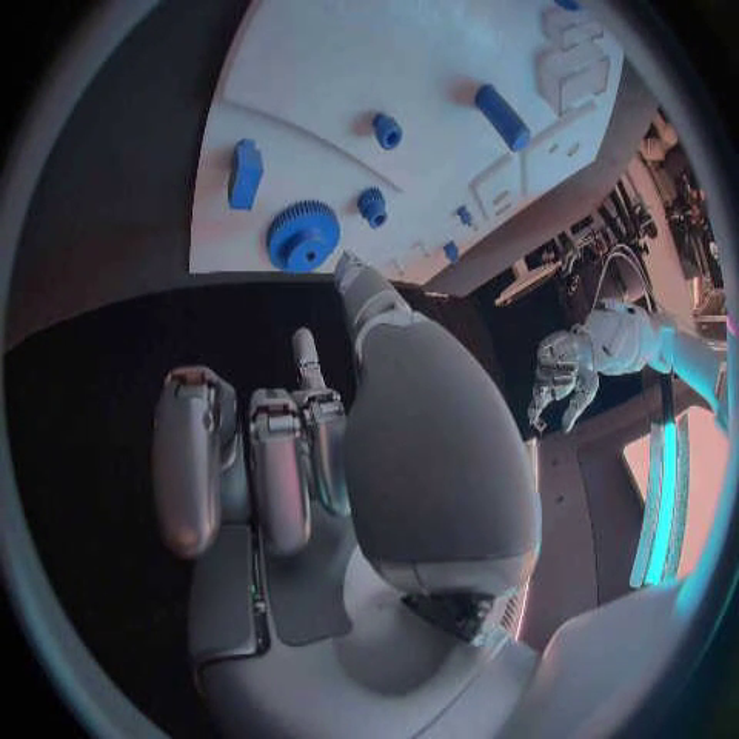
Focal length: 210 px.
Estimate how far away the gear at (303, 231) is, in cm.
14.0
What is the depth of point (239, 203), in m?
0.081
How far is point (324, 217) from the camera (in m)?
0.139
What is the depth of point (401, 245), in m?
0.240
